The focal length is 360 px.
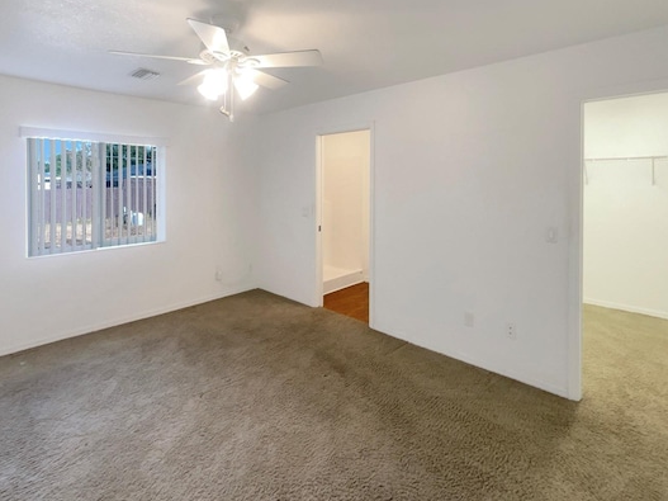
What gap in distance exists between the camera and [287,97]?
3.80 meters

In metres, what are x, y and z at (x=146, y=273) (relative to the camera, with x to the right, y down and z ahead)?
(-2.16, 0.25, 4.13)

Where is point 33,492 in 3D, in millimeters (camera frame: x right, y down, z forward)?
(-1469, 1180, 1792)

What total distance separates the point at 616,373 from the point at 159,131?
4992 millimetres

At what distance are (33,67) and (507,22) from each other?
3.54m

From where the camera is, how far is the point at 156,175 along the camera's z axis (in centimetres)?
416

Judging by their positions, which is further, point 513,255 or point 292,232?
point 292,232

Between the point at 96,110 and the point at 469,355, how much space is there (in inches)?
168

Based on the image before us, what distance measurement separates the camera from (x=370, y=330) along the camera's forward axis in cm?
377

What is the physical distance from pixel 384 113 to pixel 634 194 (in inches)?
125

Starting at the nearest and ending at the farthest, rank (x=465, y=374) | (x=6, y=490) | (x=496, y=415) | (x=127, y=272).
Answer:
(x=6, y=490) < (x=496, y=415) < (x=465, y=374) < (x=127, y=272)

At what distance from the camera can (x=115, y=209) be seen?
389 cm

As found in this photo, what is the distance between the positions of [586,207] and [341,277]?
3.33 metres

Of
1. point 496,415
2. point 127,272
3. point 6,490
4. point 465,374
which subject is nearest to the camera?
point 6,490

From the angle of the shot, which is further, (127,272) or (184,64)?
(127,272)

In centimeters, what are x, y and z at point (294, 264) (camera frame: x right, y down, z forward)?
(-51, 17, 468)

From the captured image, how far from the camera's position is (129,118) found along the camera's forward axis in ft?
12.4

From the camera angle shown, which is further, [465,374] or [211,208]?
[211,208]

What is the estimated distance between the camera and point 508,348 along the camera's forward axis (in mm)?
2856

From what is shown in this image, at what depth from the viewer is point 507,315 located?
284 cm

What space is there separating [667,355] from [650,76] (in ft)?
7.95

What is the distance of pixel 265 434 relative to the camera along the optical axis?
220 centimetres

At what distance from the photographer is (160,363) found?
10.1ft
